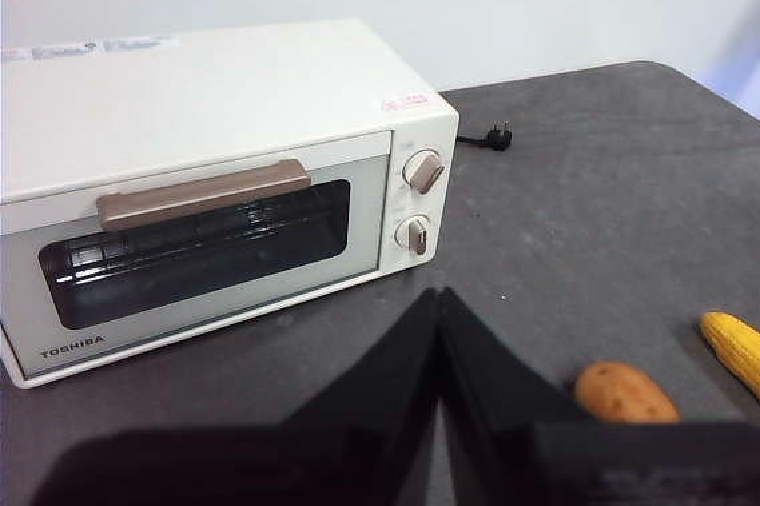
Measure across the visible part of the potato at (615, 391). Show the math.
Real span ≈ 7.1 cm
Endpoints: (573, 391), (663, 391)
Apparent span = 663 − 573 = 90 px
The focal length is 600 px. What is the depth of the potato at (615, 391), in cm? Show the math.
Depth = focal length × real span ÷ apparent span = 600 × 7.1 ÷ 90 = 47.3 cm
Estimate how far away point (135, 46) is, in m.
0.528
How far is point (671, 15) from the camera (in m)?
1.144
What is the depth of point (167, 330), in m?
0.496
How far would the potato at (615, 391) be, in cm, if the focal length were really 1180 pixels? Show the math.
Depth = focal length × real span ÷ apparent span = 1180 × 7.1 ÷ 90 = 93.1 cm
